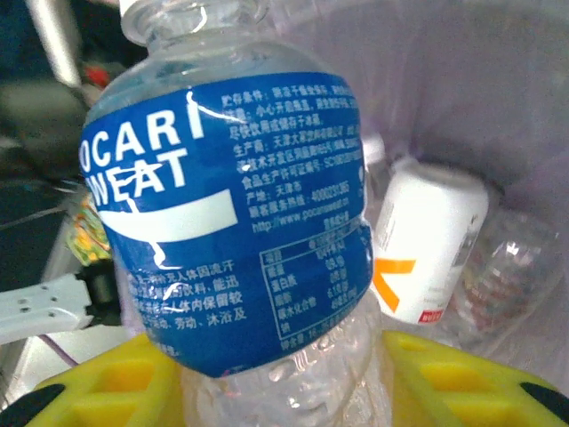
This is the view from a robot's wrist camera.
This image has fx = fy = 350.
Seen from the camera, the point at (391, 275) lies at a depth of 9.6 inches.
From the viewpoint of this photo, the blue-labelled bottle located at (231, 222) is 2.3 inches away.
The point at (332, 138) has a depth from the camera of 2.7 inches.
From where the picture was taken, the point at (286, 164) is about 2.4 inches away.
In terms of distance to the camera, between the point at (304, 286) and the point at (86, 314) the larger belongs to the point at (86, 314).
The distance from the camera to the point at (390, 286) is 9.7 inches.
